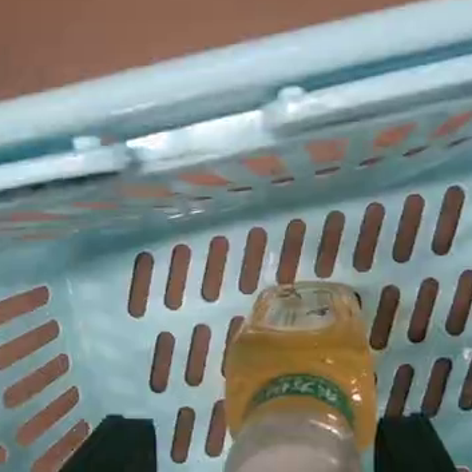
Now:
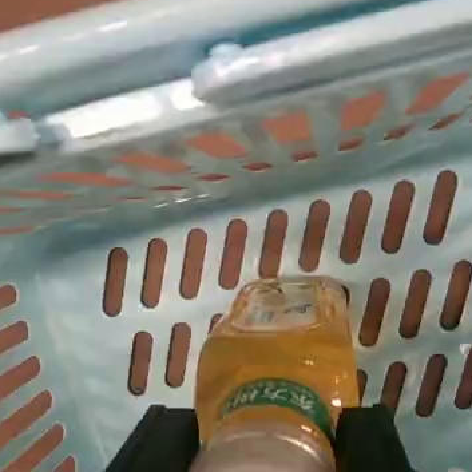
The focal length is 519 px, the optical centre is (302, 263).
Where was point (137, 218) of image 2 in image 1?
[163, 225]
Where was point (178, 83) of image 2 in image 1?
[245, 116]
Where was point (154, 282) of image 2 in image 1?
[177, 285]
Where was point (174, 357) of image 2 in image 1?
[194, 357]
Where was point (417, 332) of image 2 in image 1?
[425, 336]
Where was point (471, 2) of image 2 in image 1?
out of view
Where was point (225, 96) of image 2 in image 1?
[290, 128]
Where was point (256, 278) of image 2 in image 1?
[273, 284]
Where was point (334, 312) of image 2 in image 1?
[352, 316]
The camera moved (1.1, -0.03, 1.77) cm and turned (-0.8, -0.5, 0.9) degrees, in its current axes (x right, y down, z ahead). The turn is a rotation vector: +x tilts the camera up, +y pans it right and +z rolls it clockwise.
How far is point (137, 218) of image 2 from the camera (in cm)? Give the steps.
In image 1: (163, 225)
Lens distortion: small
Corrected for the turn = (163, 225) rotated by (0.8, 0.5, -0.9) degrees = (167, 220)
Parallax in x = 167 - 137 = 30 px
Pixels from centre = 167 - 302 = -135 px
Depth = (focal length * move right - pixels from centre * move ahead) / parallax = (519 * 1.1 - (-135) * 1.77) / 30 = (570.9 - (-238.95)) / 30 = 809.85 / 30 = 27.0 cm
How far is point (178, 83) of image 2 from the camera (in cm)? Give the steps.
In image 1: (245, 116)
Lens distortion: small
Corrected for the turn = (245, 116) rotated by (0.8, 0.5, -0.9) degrees = (247, 109)
Parallax in x = 247 - 178 = 69 px
Pixels from centre = 247 - 302 = -55 px
Depth = (focal length * move right - pixels from centre * move ahead) / parallax = (519 * 1.1 - (-55) * 1.77) / 69 = (570.9 - (-97.35)) / 69 = 668.25 / 69 = 9.7 cm
